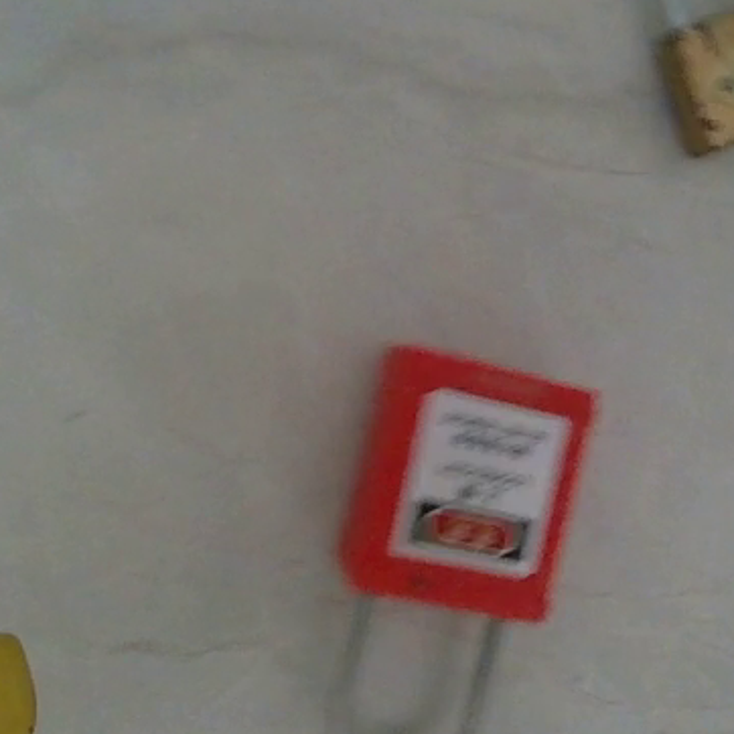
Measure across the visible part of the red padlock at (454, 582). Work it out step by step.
Physical size ≈ 4.0 cm
Edge pixels: (341, 556), (549, 605)
Size in the image = √((549 - 341)² + (605 - 556)²) = 214 px
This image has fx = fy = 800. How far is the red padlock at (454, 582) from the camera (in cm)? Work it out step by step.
Distance from the camera = focal length · physical size / size in the image = 800 · 4.0 / 214 = 15.0 cm
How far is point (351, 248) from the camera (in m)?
0.16
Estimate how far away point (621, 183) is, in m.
0.17
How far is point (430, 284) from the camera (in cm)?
16.1
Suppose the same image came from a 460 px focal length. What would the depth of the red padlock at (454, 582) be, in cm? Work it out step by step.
Distance from the camera = focal length · physical size / size in the image = 460 · 4.0 / 214 = 8.6 cm
